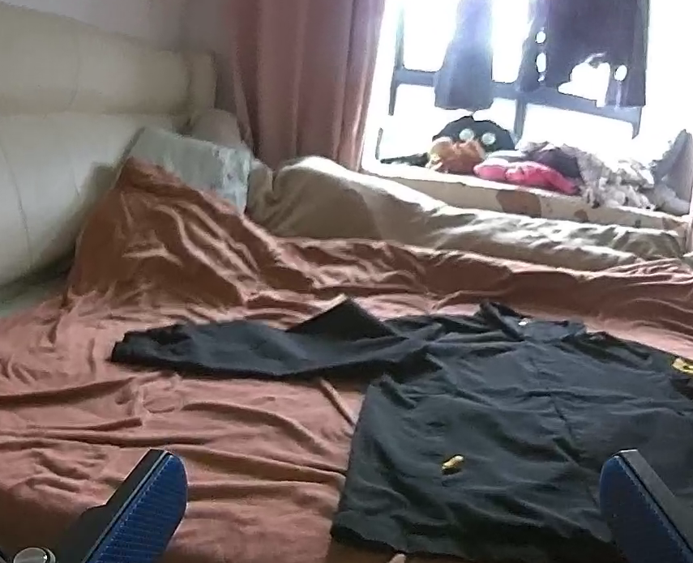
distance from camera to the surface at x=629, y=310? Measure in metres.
1.078 m
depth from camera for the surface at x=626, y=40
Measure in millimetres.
1963 mm
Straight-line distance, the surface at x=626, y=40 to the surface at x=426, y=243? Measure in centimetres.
166.0 cm
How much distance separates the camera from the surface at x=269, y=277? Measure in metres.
1.105 m
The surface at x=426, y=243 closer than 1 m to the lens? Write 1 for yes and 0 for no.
0
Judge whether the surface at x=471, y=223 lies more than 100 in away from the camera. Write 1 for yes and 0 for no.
0
